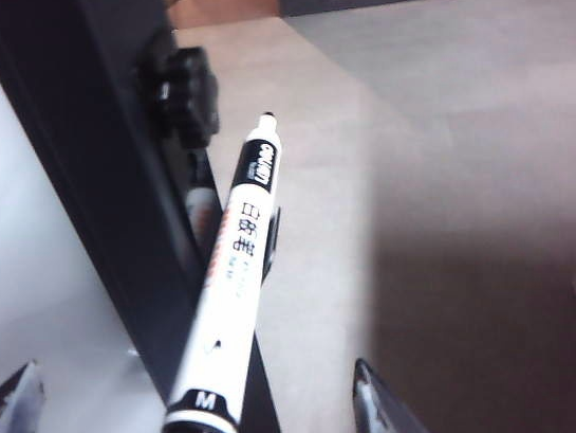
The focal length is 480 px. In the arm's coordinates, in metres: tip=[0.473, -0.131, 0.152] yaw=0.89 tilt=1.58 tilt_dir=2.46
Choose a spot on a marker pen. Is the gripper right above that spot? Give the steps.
Marker pen: pixel (236, 265)
Spot straight below the gripper: (208, 394)
Gap right in the picture: about 0.005 m
Gap up in the picture: about 0.036 m
Picture right, in the arm's axes = (cos(yaw), sin(yaw)) = (cos(0.89), sin(0.89)) = (0.629, 0.777)
Picture up, in the arm's axes = (-sin(yaw), cos(yaw)) = (-0.777, 0.629)
Move = gap right * picture right + gap up * picture up = 0.005 * (0.629, 0.777) + 0.036 * (-0.777, 0.629) = (-0.025, 0.027) m
Target = tip + move = (0.473, -0.131) + (-0.025, 0.027) = (0.448, -0.104) m
Length of the move = sqrt((-0.025)^2 + 0.027^2) = 0.037 m
Lined up (within 0.02 m)? 0.037 >= 0.02, so no
